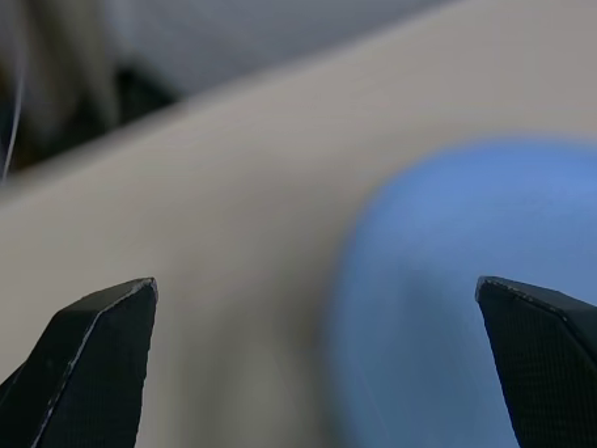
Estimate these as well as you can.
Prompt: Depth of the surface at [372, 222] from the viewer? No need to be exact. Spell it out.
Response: One hundred sixty millimetres

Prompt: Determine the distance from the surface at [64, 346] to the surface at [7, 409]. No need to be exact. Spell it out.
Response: Eleven millimetres

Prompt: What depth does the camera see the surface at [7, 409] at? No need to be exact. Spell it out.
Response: Fifty-nine millimetres

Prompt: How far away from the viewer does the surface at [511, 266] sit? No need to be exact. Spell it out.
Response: One hundred sixty-nine millimetres

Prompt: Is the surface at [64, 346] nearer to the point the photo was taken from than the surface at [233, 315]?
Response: Yep

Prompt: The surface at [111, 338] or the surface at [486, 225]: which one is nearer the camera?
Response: The surface at [111, 338]

